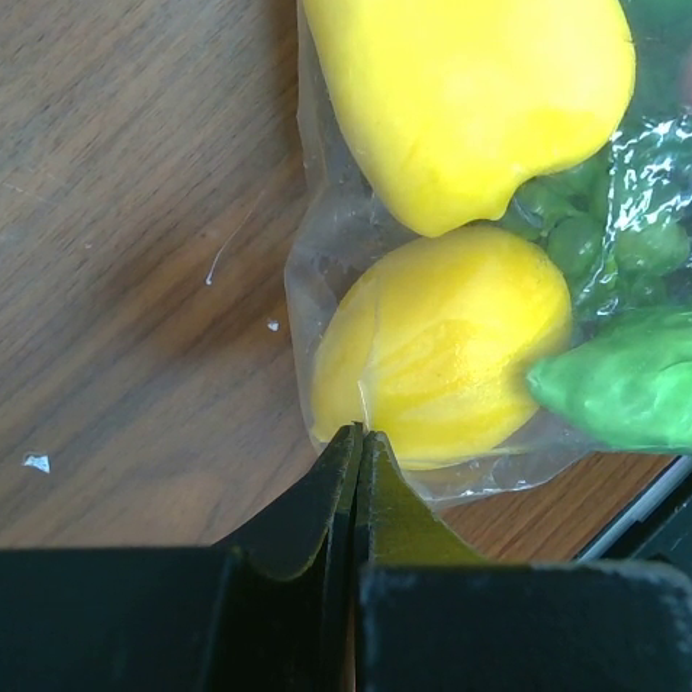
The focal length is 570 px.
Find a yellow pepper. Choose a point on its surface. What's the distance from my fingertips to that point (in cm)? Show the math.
Where the fingertips would meet: at (363, 442), depth ≈ 14.8 cm
Yellow pepper: at (467, 96), depth ≈ 12.8 cm
Ahead = object depth - fingertip depth = 12.8 - 14.8 = -2.0 cm
Right of the fingertips ≈ 2.5 cm
Down from the fingertips ≈ -8.2 cm
Total distance = √(ahead² + right² + down²) = √((-2.0)² + 2.5² + (-8.2)²) = 8.8 cm
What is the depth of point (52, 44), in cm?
14.8
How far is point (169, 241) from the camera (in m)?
0.174
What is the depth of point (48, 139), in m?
0.155
